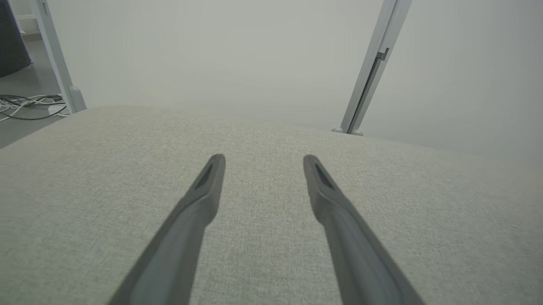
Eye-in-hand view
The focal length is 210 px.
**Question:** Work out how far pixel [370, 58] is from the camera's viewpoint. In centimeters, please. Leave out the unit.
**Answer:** 59.2

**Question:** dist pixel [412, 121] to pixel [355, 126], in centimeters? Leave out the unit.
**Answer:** 18.1

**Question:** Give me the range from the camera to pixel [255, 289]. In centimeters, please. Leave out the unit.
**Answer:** 15.6

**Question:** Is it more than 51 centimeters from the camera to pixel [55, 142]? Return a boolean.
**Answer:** false

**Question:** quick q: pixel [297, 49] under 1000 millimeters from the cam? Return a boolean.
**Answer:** true

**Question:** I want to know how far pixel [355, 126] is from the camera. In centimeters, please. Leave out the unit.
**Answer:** 71.3

